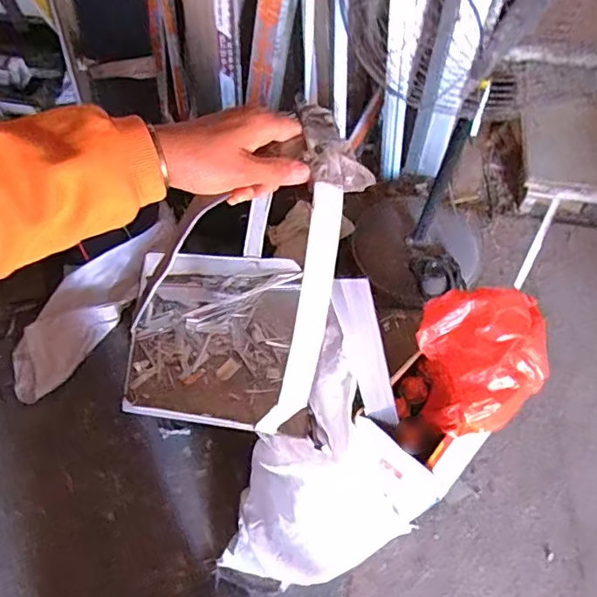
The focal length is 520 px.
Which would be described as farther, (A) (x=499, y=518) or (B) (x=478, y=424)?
(A) (x=499, y=518)

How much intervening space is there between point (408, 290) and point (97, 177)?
1.329m

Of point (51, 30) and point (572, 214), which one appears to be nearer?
point (572, 214)

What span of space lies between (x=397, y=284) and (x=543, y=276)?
467mm

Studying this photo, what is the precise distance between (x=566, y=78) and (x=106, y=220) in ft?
6.447

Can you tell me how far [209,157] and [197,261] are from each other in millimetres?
459

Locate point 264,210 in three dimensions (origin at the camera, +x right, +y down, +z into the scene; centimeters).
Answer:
(-4.9, -12.8, 75.6)

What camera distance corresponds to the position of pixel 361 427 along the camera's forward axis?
3.357 ft

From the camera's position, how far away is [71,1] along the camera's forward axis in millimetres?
1939

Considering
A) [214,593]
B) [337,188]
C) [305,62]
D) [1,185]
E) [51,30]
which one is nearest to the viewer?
[1,185]

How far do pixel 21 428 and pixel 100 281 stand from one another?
46.0 cm

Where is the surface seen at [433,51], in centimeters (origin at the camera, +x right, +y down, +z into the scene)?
(40.9, -75.1, 157.7)

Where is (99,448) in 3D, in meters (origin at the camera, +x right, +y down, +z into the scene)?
(-0.534, 0.401, 1.391)

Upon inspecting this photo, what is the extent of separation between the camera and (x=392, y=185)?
1.832m

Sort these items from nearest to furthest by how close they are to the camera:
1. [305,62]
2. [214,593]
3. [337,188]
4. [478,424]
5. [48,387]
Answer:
[337,188] → [478,424] → [214,593] → [48,387] → [305,62]

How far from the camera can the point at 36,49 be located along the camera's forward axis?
2156 mm

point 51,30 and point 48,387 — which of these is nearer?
point 48,387

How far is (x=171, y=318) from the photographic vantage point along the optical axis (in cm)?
82.3

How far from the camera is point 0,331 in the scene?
154.3 cm

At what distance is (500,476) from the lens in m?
1.348

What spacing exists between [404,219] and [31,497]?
4.304 feet

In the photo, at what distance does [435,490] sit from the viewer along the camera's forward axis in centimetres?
101.9

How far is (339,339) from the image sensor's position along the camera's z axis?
84.5 centimetres
